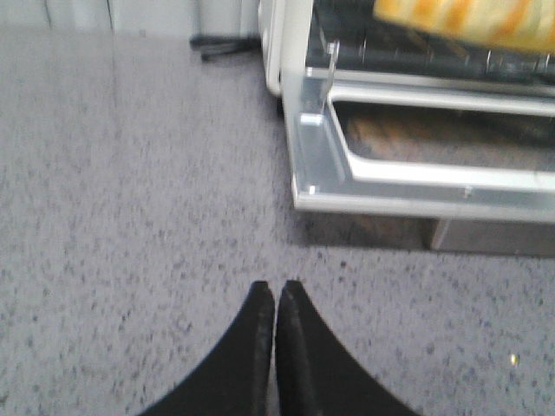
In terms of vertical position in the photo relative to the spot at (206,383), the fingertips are further up.
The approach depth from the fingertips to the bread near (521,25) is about 0.206 m.
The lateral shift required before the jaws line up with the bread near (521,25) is 0.164 m right.
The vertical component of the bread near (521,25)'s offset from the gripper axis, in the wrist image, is 0.074 m up.
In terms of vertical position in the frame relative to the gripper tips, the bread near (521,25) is further up.
